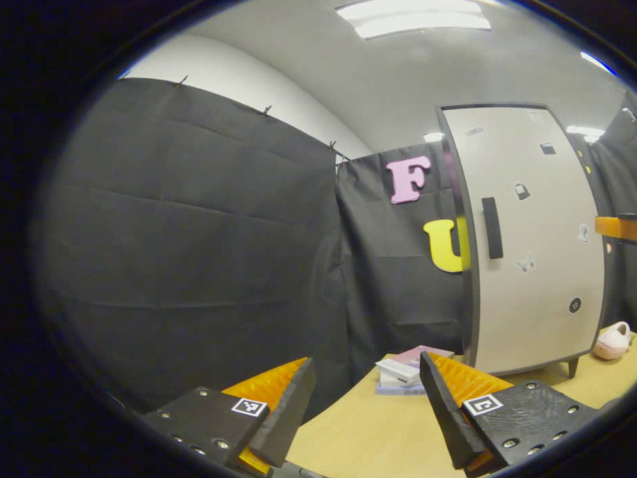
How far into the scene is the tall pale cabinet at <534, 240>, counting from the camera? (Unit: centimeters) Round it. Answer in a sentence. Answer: Seen from the camera, the tall pale cabinet at <534, 240> lies at a depth of 31 centimeters.
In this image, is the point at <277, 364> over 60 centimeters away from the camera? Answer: Yes
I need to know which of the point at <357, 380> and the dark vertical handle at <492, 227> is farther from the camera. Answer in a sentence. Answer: Comparing the point at <357, 380> with the dark vertical handle at <492, 227>, the object at greater depth is the point at <357, 380>.
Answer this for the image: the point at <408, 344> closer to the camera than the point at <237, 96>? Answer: Yes
